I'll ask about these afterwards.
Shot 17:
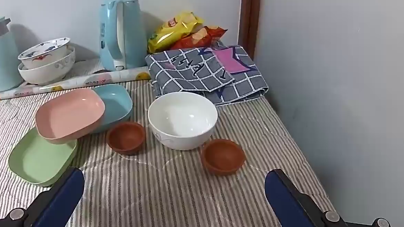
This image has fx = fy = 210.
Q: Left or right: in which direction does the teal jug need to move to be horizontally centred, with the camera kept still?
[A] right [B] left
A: [A] right
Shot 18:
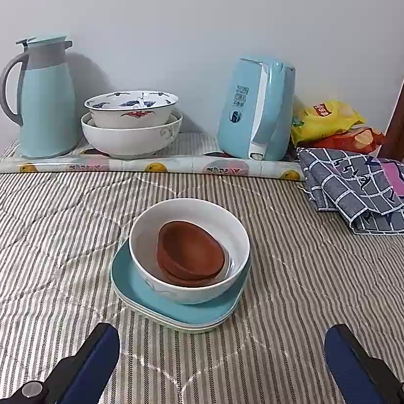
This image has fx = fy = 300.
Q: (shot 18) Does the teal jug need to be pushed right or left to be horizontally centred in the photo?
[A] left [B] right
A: [B] right
